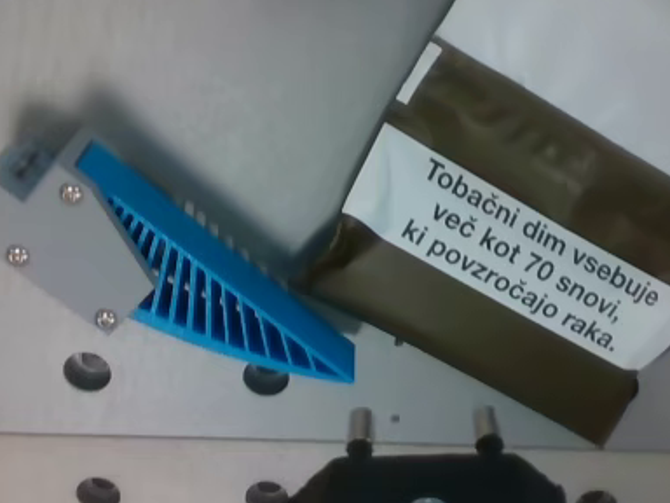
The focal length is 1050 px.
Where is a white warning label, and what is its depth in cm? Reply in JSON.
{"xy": [421, 201], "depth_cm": 37.7}
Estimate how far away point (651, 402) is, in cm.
43.2
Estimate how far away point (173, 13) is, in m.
0.357
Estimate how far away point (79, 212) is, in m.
0.346
